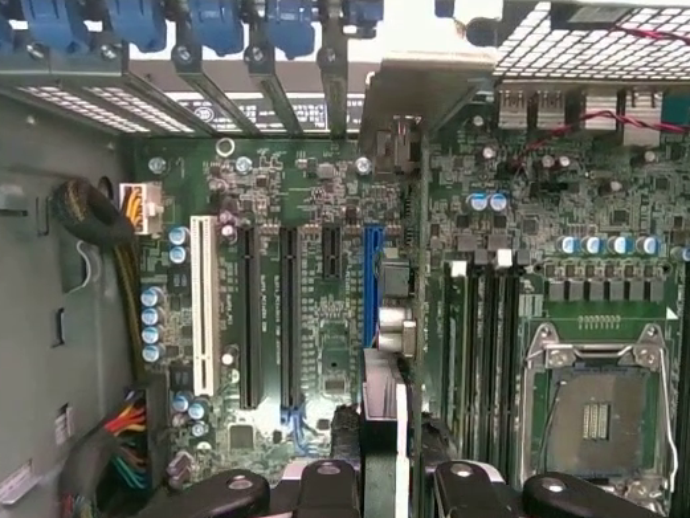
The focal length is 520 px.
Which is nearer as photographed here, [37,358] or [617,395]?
[37,358]

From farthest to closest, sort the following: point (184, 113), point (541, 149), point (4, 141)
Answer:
1. point (541, 149)
2. point (184, 113)
3. point (4, 141)

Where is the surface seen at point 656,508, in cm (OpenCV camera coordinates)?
(15.8, 12.6, 25.4)

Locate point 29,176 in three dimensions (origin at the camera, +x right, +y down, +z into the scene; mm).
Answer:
(-110, -29, 185)

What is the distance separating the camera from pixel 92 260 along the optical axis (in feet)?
0.715

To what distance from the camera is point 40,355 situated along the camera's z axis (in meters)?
0.191

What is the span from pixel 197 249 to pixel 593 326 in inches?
7.88

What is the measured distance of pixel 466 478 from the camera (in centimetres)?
10.3

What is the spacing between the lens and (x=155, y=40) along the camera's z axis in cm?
14.0

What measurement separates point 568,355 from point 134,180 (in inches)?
9.17

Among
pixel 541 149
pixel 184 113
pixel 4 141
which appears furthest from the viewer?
pixel 541 149

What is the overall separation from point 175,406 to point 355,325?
97 millimetres

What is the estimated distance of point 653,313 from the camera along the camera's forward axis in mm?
260

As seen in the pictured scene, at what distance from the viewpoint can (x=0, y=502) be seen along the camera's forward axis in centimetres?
16.7

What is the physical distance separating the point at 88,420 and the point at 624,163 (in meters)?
0.277

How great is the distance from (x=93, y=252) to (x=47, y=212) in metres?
0.028

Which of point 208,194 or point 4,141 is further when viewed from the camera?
point 208,194

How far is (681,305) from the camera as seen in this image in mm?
261

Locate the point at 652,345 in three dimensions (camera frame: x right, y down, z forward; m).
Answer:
(0.157, 0.044, 0.259)

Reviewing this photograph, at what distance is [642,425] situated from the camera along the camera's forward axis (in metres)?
0.262

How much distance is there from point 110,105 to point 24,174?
0.123 feet

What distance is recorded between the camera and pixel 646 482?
263 mm

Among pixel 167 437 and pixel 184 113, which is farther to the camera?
pixel 167 437
